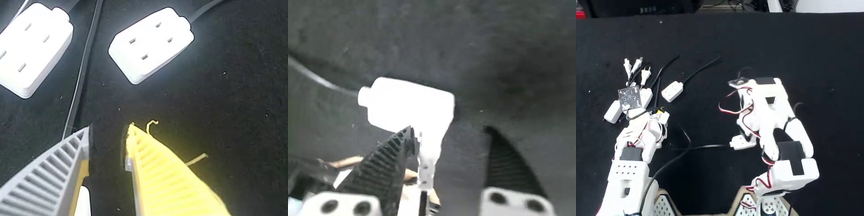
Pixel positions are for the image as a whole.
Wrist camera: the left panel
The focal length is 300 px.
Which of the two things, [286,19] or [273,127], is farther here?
[286,19]

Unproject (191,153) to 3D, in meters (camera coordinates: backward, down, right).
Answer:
(-0.185, 0.028, 0.029)

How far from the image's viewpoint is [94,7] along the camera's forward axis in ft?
0.642

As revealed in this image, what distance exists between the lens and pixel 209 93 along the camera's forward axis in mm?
202

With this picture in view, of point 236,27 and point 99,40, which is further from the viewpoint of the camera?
point 236,27

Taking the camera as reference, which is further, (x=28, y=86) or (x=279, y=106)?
(x=279, y=106)

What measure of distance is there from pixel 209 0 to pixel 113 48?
0.096 meters

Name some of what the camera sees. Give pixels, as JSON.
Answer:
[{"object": "thin black cable", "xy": [85, 59]}]

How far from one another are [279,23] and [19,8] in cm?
19.3

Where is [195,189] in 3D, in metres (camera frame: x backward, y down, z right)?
(-0.097, 0.026, 0.016)

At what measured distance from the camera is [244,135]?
200mm

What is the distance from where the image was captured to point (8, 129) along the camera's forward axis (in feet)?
0.517

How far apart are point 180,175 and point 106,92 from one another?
0.090 meters

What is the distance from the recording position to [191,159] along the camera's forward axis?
184 mm

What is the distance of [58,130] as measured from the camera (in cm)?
16.5

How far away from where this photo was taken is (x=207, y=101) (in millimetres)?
200

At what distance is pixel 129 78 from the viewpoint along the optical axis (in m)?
0.181

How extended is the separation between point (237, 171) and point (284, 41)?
112 mm
